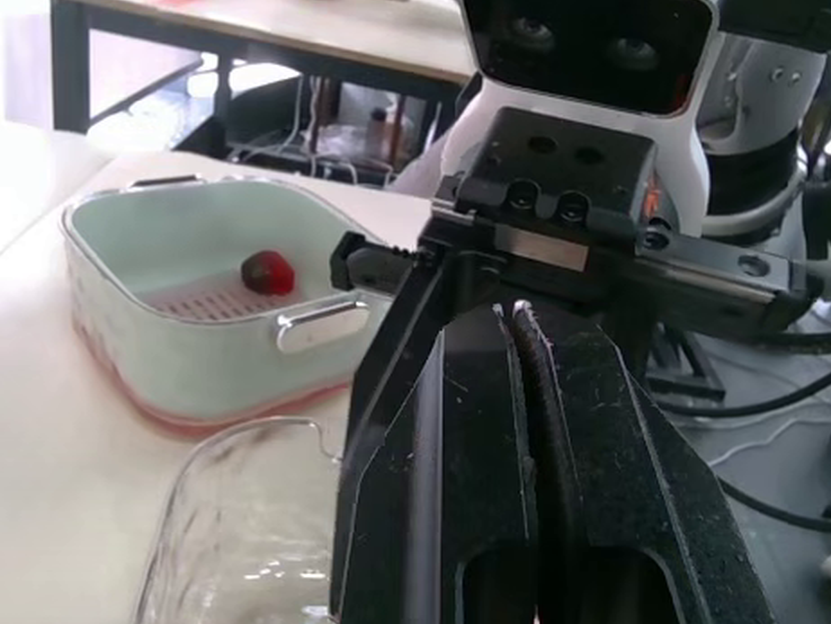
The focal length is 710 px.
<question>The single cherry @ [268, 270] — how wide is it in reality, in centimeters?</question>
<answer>Best guess: 3.2 cm.</answer>
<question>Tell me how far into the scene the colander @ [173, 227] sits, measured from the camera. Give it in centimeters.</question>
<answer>The depth is 42.9 cm.</answer>
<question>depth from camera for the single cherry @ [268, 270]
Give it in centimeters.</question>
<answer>Looks like 43.7 cm.</answer>
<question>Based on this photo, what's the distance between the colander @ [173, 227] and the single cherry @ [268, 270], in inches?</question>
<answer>~2.5 in</answer>
